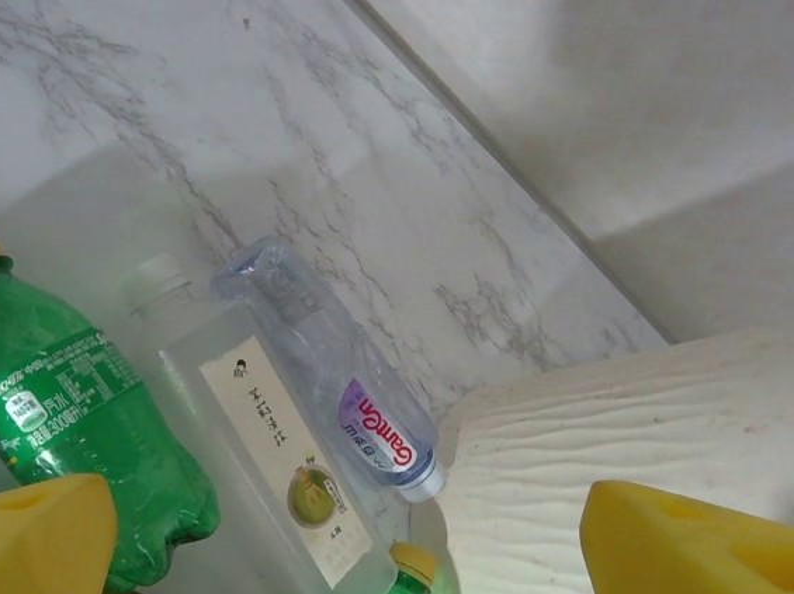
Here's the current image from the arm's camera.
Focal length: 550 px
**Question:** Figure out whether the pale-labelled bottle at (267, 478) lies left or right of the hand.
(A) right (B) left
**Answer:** B

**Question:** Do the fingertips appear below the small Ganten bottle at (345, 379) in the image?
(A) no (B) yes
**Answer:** B

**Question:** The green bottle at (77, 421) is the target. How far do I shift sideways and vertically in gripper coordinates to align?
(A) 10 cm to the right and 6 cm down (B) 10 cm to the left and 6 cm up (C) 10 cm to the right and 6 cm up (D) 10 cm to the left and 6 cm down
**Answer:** D

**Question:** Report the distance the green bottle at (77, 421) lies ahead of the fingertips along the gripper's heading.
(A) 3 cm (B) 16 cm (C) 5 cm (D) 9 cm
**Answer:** D

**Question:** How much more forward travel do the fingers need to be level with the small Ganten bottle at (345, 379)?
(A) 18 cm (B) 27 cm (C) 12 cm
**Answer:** A

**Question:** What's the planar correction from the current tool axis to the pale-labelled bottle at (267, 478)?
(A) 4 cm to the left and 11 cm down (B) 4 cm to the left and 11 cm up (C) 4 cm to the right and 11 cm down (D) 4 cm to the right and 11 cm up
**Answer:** A

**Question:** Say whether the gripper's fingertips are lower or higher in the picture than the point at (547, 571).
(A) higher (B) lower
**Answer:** A

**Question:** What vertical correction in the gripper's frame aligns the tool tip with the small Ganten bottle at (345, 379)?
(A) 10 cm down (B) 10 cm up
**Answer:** A

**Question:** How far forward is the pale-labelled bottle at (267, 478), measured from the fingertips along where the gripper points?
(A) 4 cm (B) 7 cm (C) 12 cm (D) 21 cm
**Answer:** C

